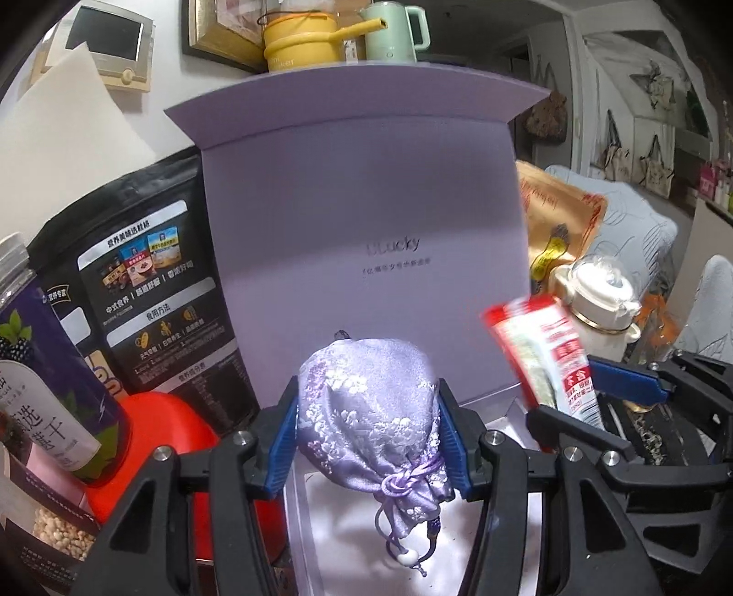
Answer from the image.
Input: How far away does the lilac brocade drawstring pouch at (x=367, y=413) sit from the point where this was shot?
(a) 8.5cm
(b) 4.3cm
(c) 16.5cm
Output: a
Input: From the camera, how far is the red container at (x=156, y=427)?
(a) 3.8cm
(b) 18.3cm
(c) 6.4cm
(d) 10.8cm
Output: d
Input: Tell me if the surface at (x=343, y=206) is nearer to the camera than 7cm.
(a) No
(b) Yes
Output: a
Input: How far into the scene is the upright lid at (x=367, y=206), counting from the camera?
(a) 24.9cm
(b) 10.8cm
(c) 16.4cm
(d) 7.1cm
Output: c
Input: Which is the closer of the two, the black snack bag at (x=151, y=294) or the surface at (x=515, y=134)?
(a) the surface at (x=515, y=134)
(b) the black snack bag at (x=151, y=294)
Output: b
